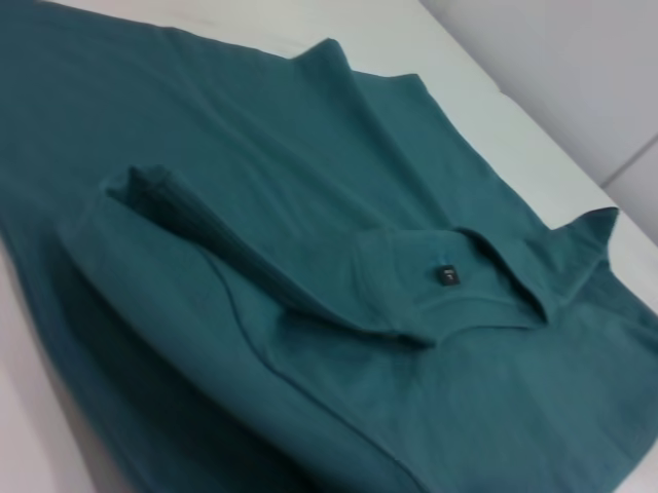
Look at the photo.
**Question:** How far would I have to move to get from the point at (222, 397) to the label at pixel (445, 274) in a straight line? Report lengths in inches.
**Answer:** 8.9 inches

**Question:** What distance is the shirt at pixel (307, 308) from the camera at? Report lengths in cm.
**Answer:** 32.0 centimeters

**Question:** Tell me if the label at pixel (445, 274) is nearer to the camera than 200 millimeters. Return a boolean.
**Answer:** false

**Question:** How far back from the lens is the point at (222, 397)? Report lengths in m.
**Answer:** 0.253 meters

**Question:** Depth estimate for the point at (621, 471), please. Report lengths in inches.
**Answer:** 15.6 inches

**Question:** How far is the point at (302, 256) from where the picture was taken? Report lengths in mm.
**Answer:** 360 millimeters

